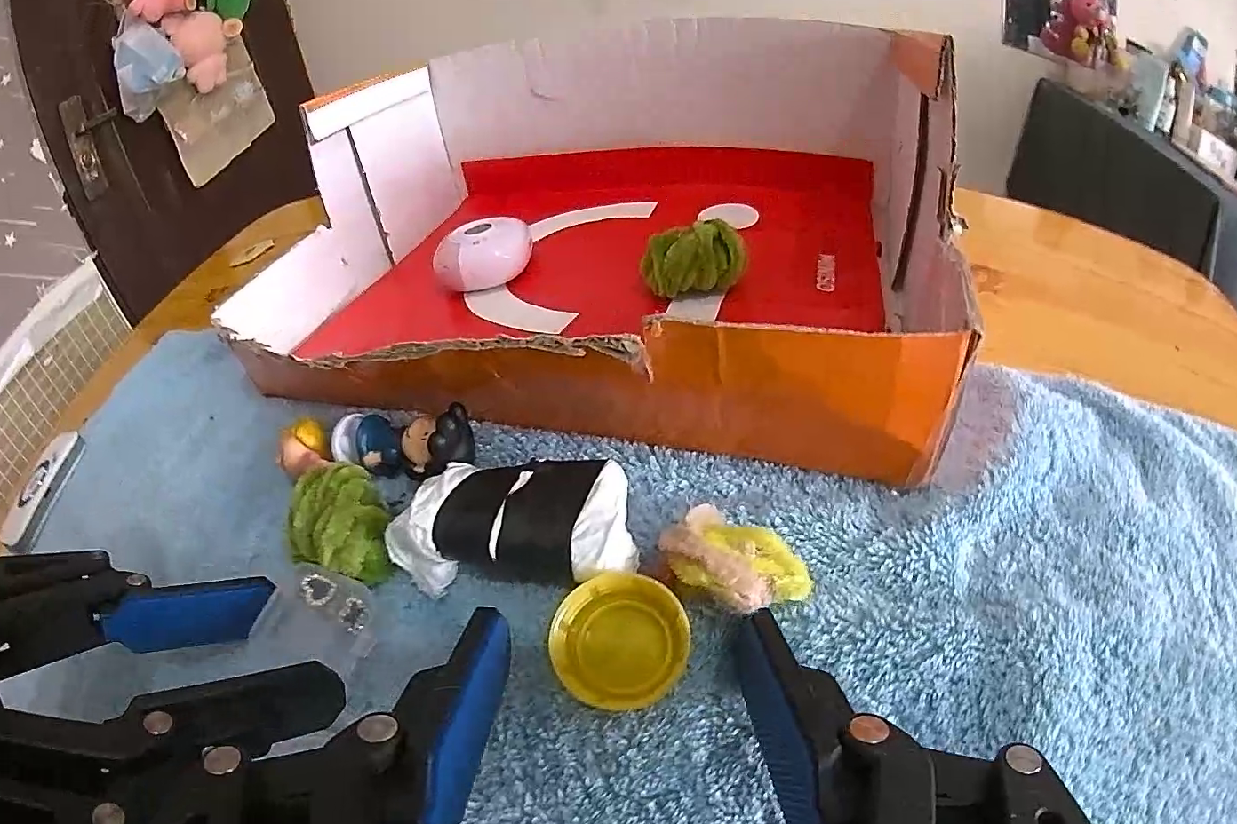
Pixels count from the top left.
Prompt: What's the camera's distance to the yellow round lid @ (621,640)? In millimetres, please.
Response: 116

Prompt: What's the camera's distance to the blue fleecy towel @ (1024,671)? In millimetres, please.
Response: 100

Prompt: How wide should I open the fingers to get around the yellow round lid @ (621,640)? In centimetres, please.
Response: 3.1

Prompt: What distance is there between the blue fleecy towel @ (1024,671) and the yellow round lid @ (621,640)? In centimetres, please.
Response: 9.9

